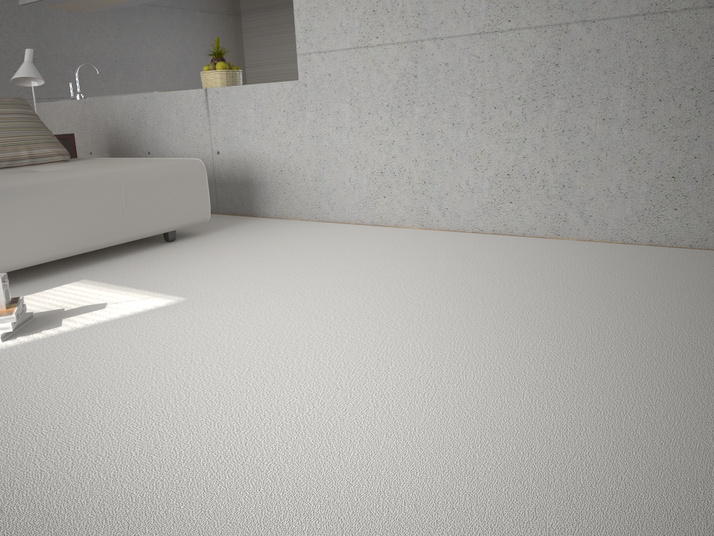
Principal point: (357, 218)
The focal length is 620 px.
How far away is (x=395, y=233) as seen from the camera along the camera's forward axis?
393cm

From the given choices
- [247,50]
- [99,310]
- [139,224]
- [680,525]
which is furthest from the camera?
[247,50]

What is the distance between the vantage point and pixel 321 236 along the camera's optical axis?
3.97m

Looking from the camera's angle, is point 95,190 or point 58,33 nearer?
point 95,190

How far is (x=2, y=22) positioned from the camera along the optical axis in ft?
22.4

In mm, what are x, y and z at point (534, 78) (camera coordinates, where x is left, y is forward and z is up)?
(-997, 3463, 786)

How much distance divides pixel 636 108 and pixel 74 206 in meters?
3.05

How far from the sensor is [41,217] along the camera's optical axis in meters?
3.22

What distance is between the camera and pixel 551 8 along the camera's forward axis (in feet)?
11.0

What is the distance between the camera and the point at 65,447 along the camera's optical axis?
1.58 m

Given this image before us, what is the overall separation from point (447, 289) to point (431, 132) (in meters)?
1.45

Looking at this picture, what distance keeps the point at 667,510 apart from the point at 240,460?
3.05 feet

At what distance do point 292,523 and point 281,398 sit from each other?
55cm

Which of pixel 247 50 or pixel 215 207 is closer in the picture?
pixel 215 207

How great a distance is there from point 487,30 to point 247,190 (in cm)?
223

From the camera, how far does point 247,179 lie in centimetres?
482

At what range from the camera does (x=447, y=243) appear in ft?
11.7

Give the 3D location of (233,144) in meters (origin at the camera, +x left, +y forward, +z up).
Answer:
(0.97, 4.83, 0.58)

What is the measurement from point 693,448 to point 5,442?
171cm

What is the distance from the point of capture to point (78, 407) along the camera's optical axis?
1.79 m

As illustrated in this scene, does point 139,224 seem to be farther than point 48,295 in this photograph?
Yes

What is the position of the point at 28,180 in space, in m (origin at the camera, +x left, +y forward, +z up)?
(1.76, 3.29, 0.20)

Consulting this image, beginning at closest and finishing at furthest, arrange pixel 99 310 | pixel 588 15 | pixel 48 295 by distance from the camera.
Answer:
pixel 99 310, pixel 48 295, pixel 588 15
